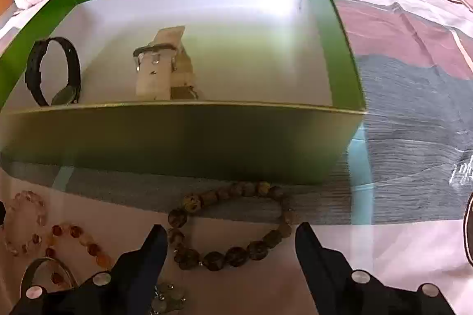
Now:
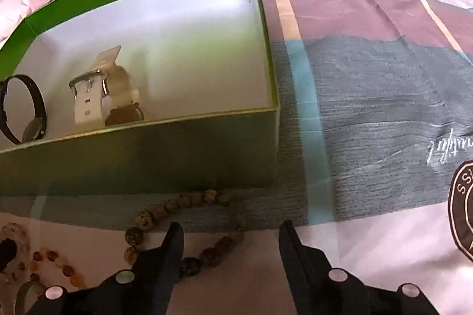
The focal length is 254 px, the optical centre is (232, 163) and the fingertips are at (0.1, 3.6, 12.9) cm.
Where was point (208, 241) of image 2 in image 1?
[257, 232]
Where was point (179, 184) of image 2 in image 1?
[230, 172]
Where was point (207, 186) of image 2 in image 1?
[260, 177]
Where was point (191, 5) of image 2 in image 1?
[241, 2]
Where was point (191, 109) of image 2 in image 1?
[256, 98]
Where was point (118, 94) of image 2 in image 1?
[178, 73]
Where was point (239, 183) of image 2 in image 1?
[292, 178]
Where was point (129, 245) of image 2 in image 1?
[171, 226]
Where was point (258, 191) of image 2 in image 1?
[308, 188]
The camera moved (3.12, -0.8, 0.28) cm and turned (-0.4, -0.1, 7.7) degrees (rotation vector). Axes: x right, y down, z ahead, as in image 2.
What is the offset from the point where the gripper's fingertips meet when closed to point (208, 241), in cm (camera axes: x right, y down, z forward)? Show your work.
Same point in image 1: (257, 232)
Lens distortion: small
With the camera's turn undone = (257, 232) rotated by (0.4, 0.1, -7.7) degrees = (266, 226)
Disparity in x = 266 - 208 = 58 px
Pixels from centre = 266 - 232 = 34 px
Depth = (focal length × move right - pixels from centre × move ahead) / disparity = (254 × 3.12 - 34 × 0.28) / 58 = (792.48 - 9.52) / 58 = 782.96 / 58 = 13.5 cm
Right of the camera = (x - centre x) × depth / focal length = (208 - 232) × 13.5 / 254 = -1.3 cm
Down from the camera = (y - centre y) × depth / focal length = (241 - 163) × 13.5 / 254 = 4.1 cm
From the fingertips = (right, down, depth) - fingertips = (-1.3, 4.1, 13.5) - (0.1, 3.6, 12.9) = (-1.4, 0.5, 0.6) cm
Would the fingertips close on that exact spot? yes
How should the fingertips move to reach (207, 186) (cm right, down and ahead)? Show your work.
Same point in image 1: (260, 177)
Lens distortion: small
With the camera's turn undone = (260, 177) rotated by (0.4, 0.1, -7.7) degrees = (262, 171)
Disparity in x = 262 - 207 = 55 px
Pixels from centre = 262 - 232 = 30 px
Depth = (focal length × move right - pixels from centre × move ahead) / disparity = (254 × 3.12 - 30 × 0.28) / 55 = (792.48 - 8.4) / 55 = 784.08 / 55 = 14.3 cm
Right of the camera = (x - centre x) × depth / focal length = (207 - 232) × 14.3 / 254 = -1.4 cm
Down from the camera = (y - centre y) × depth / focal length = (186 - 163) × 14.3 / 254 = 1.3 cm
From the fingertips = (right, down, depth) - fingertips = (-1.4, 1.3, 14.3) - (0.1, 3.6, 12.9) = (-1.5, -2.3, 1.4) cm
Would the fingertips close on that exact spot? no
